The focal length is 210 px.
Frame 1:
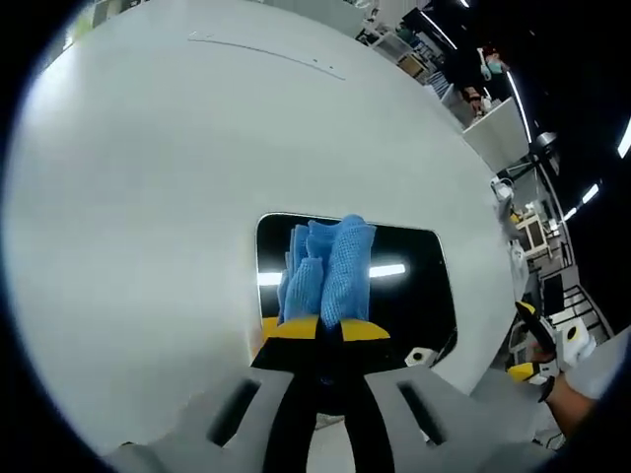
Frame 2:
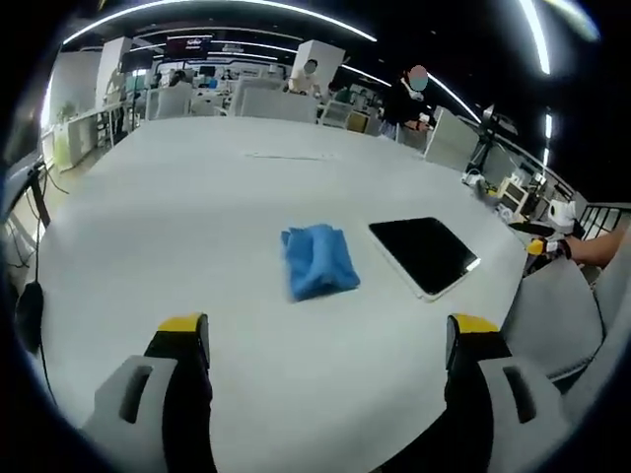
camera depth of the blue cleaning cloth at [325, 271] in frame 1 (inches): 5
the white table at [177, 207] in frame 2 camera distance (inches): 11
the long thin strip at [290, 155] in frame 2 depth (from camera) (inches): 22
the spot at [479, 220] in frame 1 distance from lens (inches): 17
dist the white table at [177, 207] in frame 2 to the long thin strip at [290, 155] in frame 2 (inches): 14
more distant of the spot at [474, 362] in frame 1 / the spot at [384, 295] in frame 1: spot at [474, 362] in frame 1
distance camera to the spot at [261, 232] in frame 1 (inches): 6
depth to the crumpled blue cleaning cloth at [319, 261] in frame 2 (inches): 9
